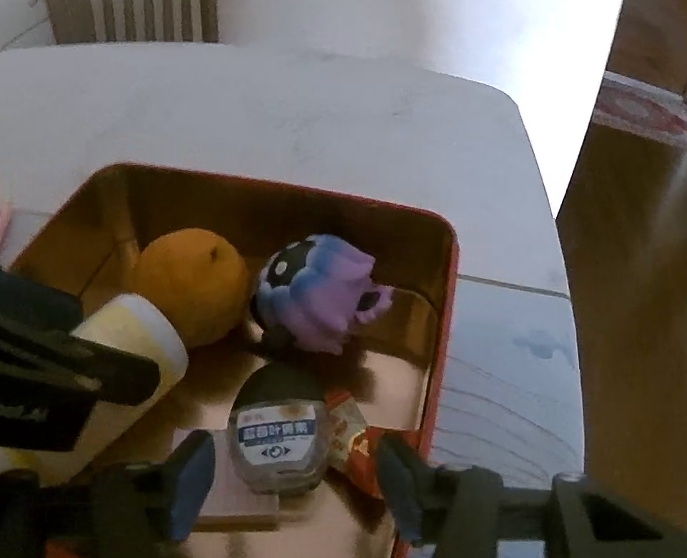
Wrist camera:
Operator: ok so point <144, 346> and point <605, 535>, which one is further away from the camera in this shot
Robot: It would be point <144, 346>.
Operator: Could you estimate how far point <199, 143> is from the camera?
Robot: Estimated at 15.0 inches.
Operator: Say the depth of point <270, 304>.
Robot: Around 8.6 inches.
Operator: What distance is there between point <146, 130> and point <535, 272>?
Robot: 12.1 inches
Operator: Depth reading at point <146, 130>?
Robot: It's about 15.5 inches away.
Operator: Is it the case that point <456, 40> lies farther from the camera than point <535, 272>?
Robot: yes
